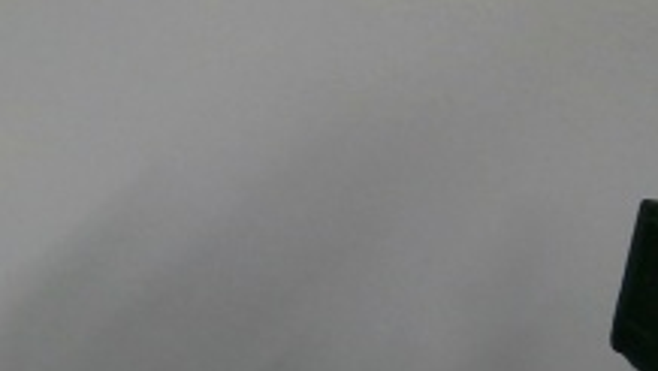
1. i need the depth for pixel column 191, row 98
roughly 17.3 cm
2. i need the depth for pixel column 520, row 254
roughly 15.5 cm
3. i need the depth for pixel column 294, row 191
roughly 16.1 cm
